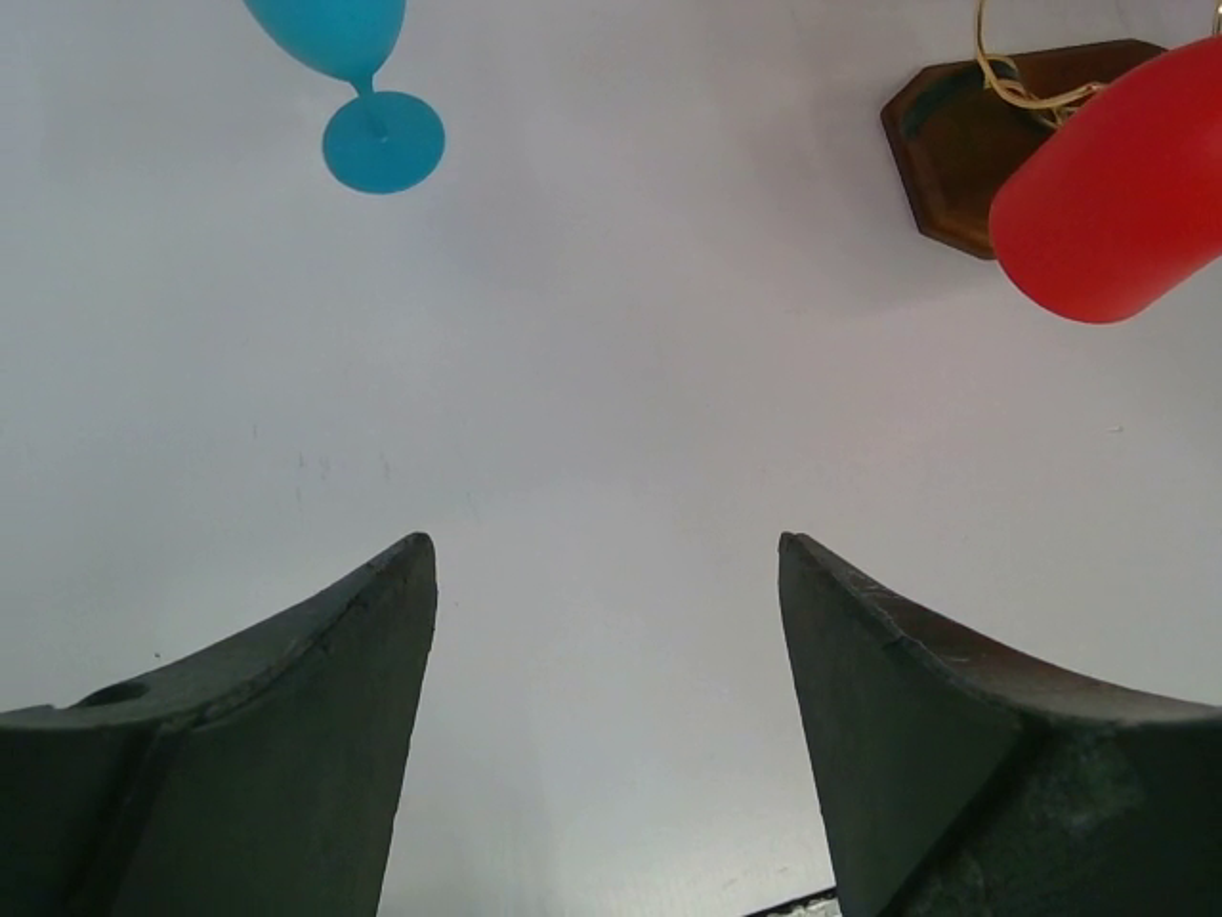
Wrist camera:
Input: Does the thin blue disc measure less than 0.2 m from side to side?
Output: Yes.
